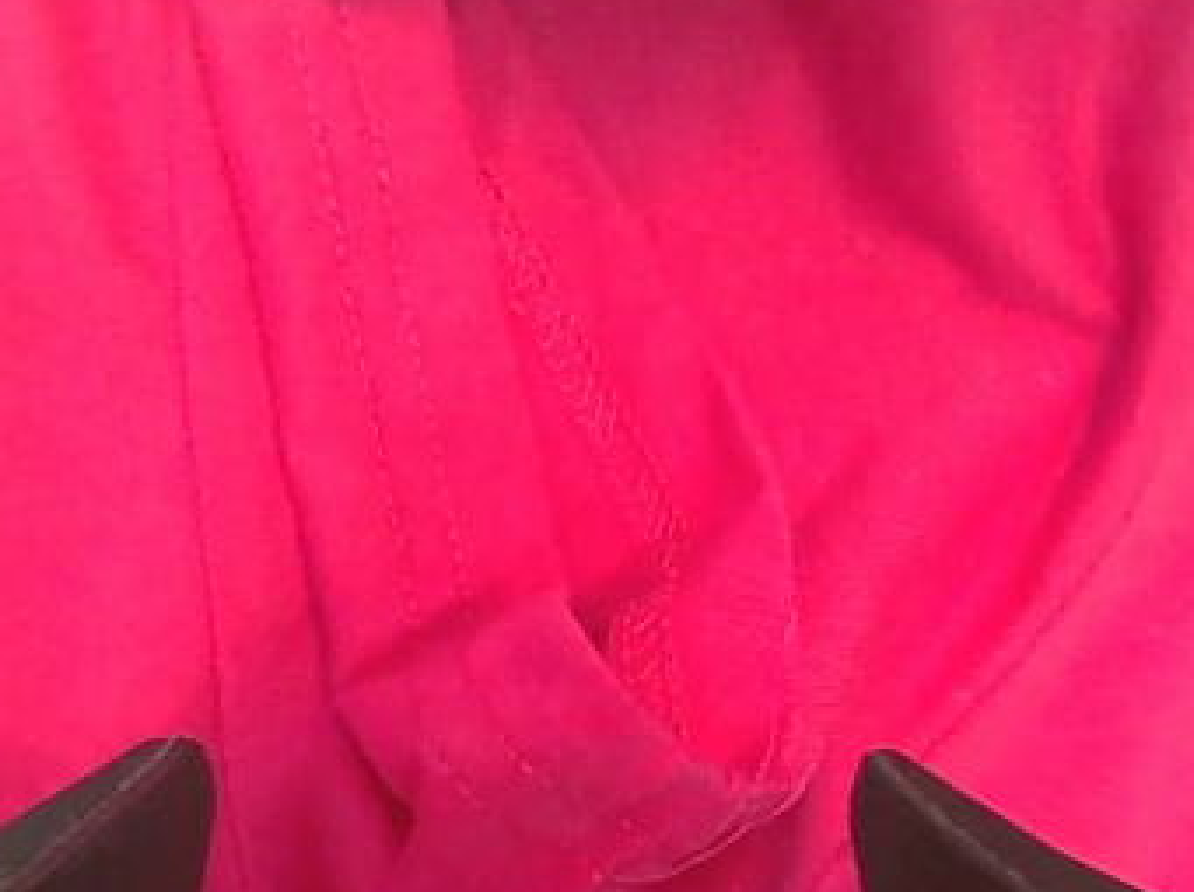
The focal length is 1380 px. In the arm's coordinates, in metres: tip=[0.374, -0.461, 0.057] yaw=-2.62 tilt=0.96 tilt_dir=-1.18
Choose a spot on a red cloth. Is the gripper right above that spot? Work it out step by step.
Red cloth: at (852, 264)
Where the gripper would land: (520, 773)
Gap right in the picture ≈ 0.048 m
Gap up in the picture ≈ 0.066 m
Picture right, in the arm's axes = (cos(yaw), sin(yaw)) = (cos(-2.62), sin(-2.62)) = (-0.867, -0.498)
Picture up, in the arm's axes = (-sin(yaw), cos(yaw)) = (0.498, -0.867)
Move = gap right × picture right + gap up × picture up = 0.048 × (-0.867, -0.498) + 0.066 × (0.498, -0.867) = (-0.009, -0.081) m
New position = tip + move = (0.374, -0.461) + (-0.009, -0.081) = (0.365, -0.542) m
Length of the move = √((-0.009)² + (-0.081)²) = 0.081 m
Lined up (within 0.02 m)? 0.081 ≥ 0.02, so no
